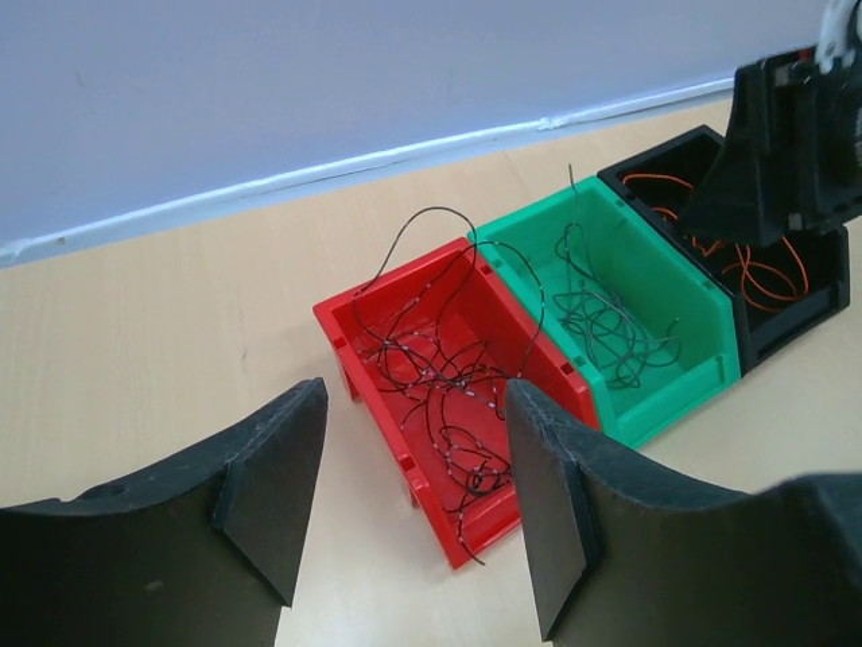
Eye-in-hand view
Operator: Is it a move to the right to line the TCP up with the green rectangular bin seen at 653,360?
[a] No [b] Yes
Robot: b
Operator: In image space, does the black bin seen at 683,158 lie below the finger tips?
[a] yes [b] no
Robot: b
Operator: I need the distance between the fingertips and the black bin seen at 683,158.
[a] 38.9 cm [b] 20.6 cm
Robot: a
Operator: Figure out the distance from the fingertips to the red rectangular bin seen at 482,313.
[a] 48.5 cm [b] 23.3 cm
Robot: b
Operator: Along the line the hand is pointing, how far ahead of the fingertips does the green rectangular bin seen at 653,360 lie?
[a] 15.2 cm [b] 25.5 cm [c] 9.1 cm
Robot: a
